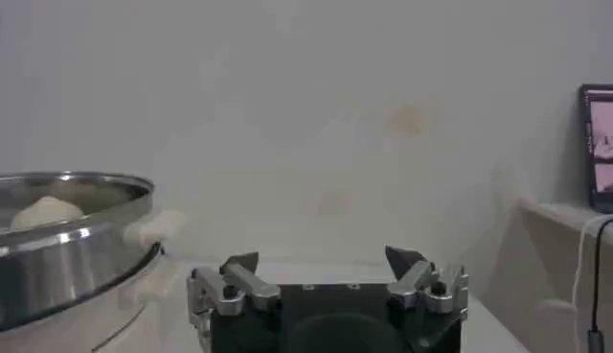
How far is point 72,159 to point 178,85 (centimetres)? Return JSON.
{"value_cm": 27.4}
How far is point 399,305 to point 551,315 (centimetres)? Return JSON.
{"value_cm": 60.9}
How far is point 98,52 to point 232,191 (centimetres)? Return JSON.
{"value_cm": 36.8}
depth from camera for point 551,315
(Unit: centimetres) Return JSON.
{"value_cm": 54.8}
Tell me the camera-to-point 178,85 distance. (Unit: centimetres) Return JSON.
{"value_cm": 60.5}
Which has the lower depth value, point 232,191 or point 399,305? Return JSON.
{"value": "point 399,305"}
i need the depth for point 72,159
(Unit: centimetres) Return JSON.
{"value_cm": 63.4}
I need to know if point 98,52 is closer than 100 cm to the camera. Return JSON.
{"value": true}
